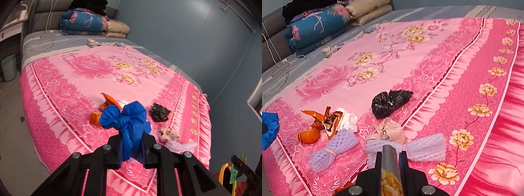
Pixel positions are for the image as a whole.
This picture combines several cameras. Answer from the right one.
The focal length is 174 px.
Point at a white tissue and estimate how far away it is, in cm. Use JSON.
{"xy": [349, 120], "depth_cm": 43.0}
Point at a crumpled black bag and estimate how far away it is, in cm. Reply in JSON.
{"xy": [390, 103], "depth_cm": 44.0}
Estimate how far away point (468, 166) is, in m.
0.27
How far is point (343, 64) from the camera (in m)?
0.84
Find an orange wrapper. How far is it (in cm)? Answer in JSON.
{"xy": [327, 118], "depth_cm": 44.6}
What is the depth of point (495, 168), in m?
0.25
